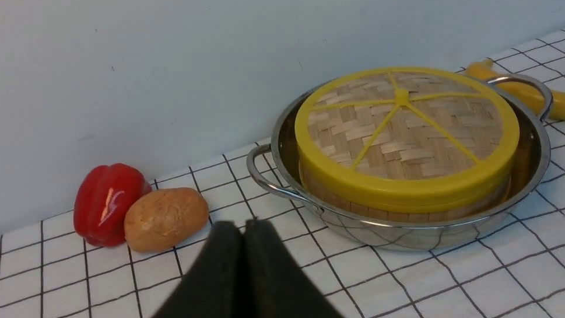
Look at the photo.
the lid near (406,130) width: 20 centimeters
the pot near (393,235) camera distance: 47 centimeters
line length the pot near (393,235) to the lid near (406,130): 10 centimeters
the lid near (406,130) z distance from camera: 51 centimeters
